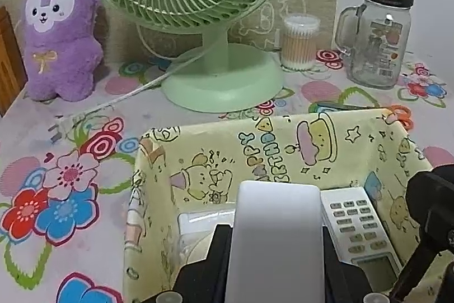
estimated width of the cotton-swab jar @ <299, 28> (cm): 5
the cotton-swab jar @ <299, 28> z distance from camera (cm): 48
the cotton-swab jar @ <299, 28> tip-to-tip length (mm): 87
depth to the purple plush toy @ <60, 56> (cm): 40
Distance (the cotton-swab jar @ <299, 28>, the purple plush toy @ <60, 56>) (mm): 345
